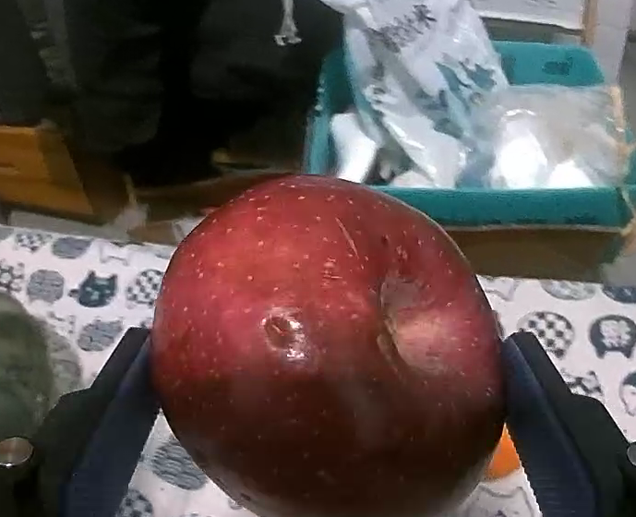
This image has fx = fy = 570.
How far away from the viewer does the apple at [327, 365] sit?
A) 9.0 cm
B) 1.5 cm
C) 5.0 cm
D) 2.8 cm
A)
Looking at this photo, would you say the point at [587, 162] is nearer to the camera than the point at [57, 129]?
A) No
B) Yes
B)
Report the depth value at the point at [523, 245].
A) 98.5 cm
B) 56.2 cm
B)
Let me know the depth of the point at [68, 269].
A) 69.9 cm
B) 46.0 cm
B)
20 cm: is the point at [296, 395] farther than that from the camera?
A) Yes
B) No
B)
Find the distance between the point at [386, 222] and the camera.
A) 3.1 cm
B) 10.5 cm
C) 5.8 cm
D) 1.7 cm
B)
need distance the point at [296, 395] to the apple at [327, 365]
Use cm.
0.7 cm
